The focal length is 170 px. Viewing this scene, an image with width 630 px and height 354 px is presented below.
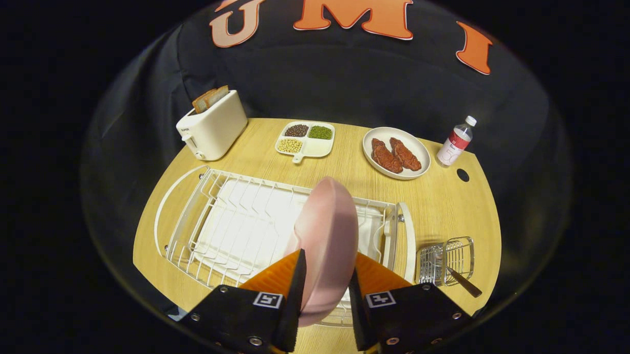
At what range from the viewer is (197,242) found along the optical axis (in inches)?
10.30

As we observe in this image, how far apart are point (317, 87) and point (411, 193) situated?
1.508 feet

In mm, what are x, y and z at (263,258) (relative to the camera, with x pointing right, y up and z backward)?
(-93, -162, -255)

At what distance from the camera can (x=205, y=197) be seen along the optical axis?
33.0 cm

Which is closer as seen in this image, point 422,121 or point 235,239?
point 235,239

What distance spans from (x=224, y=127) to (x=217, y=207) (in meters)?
0.246

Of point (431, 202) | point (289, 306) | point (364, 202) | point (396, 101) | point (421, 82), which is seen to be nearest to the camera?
point (289, 306)

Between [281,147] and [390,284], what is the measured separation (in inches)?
16.07

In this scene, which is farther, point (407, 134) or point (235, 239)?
point (407, 134)

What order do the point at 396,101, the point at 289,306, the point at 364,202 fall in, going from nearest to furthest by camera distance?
1. the point at 289,306
2. the point at 364,202
3. the point at 396,101

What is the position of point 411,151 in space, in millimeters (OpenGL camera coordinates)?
(264, 84, -406)

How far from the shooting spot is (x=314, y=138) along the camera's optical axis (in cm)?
43.9

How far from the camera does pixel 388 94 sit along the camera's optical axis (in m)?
0.429

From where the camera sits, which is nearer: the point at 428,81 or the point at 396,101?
the point at 428,81

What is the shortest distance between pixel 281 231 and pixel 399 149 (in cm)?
36.0

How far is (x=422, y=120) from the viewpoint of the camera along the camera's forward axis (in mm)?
461

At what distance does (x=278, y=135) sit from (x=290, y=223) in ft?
1.008

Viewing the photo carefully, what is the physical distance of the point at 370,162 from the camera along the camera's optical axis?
1.223 feet

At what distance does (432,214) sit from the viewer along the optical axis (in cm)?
29.0

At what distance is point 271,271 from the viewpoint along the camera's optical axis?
3.86 inches

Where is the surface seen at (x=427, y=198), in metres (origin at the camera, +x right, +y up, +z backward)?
(0.253, -0.054, -0.317)

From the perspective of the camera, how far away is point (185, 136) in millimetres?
320

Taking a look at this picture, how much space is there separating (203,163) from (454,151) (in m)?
0.686
